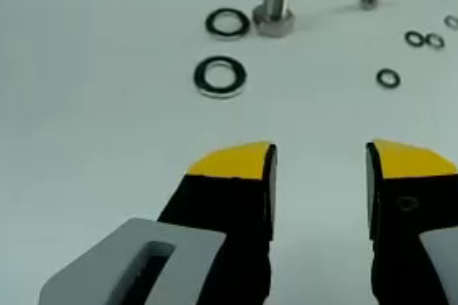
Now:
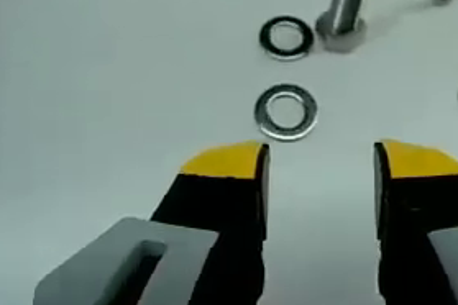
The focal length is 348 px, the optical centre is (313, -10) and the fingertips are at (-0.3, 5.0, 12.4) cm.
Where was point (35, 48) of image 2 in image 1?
[15, 22]
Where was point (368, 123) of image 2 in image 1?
[292, 92]
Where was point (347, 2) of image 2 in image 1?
out of view
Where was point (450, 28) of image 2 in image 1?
[374, 27]
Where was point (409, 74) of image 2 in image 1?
[332, 58]
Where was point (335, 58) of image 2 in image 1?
[268, 41]
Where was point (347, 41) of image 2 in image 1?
[278, 28]
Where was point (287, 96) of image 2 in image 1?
[222, 65]
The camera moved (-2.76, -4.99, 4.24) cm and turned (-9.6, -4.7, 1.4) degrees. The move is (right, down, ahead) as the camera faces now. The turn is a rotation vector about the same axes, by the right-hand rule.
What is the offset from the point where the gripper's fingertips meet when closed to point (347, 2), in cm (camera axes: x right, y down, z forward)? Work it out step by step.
Same point in image 1: out of view, so can't triangulate
Estimated depth: about 20.6 cm
Right of the camera = (x - centre x) * depth / focal length = (347 - 313) * 20.6 / 348 = 2.0 cm
Down from the camera = (y - centre y) * depth / focal length = (2 - (-10)) * 20.6 / 348 = 0.7 cm
Offset = (right, down, depth) - fingertips = (2.0, 0.7, 20.6) - (-0.3, 5.0, 12.4) = (2.3, -4.3, 8.2) cm
If I closed now, would that point be between the fingertips? no
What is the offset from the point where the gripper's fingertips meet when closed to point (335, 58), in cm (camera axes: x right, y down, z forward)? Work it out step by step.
Same point in image 1: (268, 41)
Lens distortion: small
Corrected for the turn = (268, 41) rotated by (9.6, 4.7, -1.4) degrees = (298, -17)
Shift in y = -17 - 58 = -75 px
Pixels from centre = -17 - (-10) = -7 px
Depth = (focal length * move down - pixels from centre * move ahead) / shift = (348 * (-4.99) - (-7) * 4.24) / (-75) = (-1736.52 - (-29.68)) / (-75) = -1706.84 / (-75) = 22.8 cm
Right of the camera = (x - centre x) * depth / focal length = (335 - 313) * 22.8 / 348 = 1.4 cm
Down from the camera = (y - centre y) * depth / focal length = (58 - (-10)) * 22.8 / 348 = 4.5 cm
Offset = (right, down, depth) - fingertips = (1.4, 4.5, 22.8) - (-0.3, 5.0, 12.4) = (1.7, -0.5, 10.4) cm
If I closed now, would that point be between the fingertips? no
